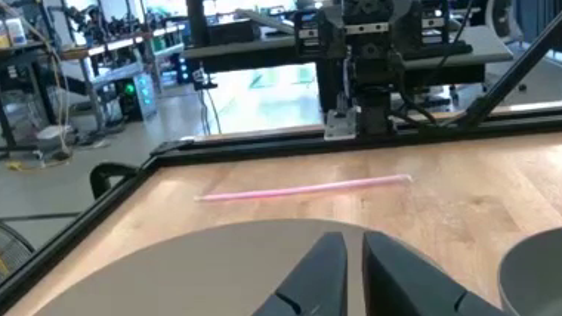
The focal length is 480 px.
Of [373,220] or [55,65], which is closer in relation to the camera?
[373,220]

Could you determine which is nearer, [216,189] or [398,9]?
[398,9]

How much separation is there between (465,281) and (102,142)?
414.6cm

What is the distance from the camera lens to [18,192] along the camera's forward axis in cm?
329.7

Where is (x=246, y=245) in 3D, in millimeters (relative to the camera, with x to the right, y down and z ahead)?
(-37, 97, 529)

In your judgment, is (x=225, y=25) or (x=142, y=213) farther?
(x=225, y=25)

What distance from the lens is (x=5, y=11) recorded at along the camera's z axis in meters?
4.043

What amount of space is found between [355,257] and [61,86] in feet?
13.770

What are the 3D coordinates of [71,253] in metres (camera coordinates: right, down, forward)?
(-0.249, 0.114, 0.582)

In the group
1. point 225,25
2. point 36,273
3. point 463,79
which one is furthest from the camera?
point 225,25

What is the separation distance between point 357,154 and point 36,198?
293.4cm

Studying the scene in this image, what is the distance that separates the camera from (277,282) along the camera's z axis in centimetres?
45.0

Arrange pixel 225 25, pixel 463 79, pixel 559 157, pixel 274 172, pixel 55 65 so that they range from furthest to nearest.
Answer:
pixel 55 65, pixel 225 25, pixel 463 79, pixel 274 172, pixel 559 157

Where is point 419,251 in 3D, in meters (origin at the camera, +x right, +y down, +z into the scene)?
(0.136, 0.092, 0.461)

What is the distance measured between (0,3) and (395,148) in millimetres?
4142

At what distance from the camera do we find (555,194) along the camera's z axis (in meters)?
0.524

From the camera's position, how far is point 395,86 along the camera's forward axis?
29.55 inches

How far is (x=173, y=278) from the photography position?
484 mm

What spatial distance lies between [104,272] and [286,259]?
196 mm

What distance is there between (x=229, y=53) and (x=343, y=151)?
1.507ft

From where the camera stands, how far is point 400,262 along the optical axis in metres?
0.087

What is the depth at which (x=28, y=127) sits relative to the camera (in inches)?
175.76

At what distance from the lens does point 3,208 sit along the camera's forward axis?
120.11 inches
